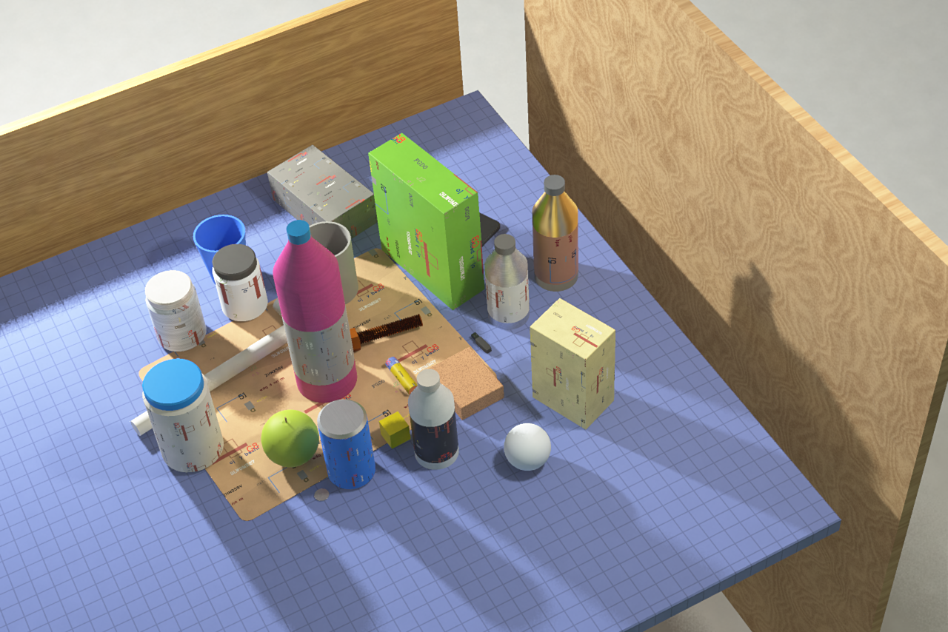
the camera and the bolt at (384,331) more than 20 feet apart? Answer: No.
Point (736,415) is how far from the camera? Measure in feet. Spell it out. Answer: Seven feet.
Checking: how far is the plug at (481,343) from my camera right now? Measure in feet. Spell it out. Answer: Eight feet.
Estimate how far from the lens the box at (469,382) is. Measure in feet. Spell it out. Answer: Seven feet.
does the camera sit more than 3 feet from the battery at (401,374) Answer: Yes.
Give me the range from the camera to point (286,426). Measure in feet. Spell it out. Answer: Seven feet.
